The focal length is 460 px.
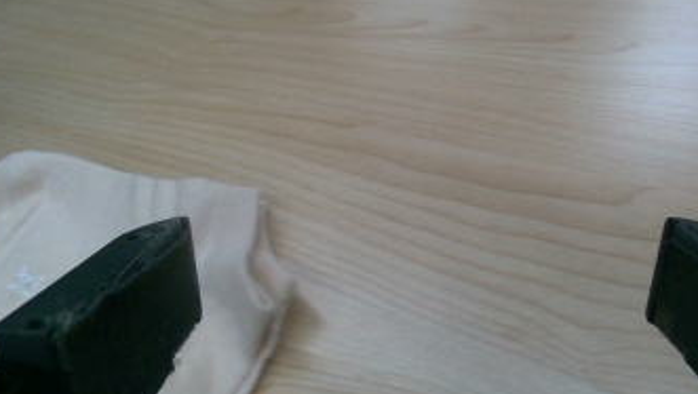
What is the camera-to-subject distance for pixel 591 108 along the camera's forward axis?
8.05 inches

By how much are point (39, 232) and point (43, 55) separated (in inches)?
7.43

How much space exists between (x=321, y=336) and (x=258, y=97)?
5.98 inches

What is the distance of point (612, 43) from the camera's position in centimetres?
23.0

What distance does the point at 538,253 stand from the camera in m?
0.166

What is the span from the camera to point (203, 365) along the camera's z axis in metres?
0.165

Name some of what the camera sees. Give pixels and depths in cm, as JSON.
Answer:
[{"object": "sock", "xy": [74, 201], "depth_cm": 24.4}]

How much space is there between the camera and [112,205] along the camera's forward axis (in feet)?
0.771

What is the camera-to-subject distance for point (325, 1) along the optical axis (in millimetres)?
321

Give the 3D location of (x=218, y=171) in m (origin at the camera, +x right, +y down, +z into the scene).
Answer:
(-0.064, -0.013, 0.234)

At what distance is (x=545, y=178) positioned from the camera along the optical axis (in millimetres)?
186

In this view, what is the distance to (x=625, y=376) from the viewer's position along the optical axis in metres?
0.133

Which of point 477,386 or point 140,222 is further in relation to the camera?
point 140,222

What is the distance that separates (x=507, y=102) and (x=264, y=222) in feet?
0.421

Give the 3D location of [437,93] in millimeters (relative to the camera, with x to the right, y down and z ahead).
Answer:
(46, -53, 234)

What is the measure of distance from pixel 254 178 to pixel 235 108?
5.9cm

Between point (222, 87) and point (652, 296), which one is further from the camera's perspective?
point (222, 87)
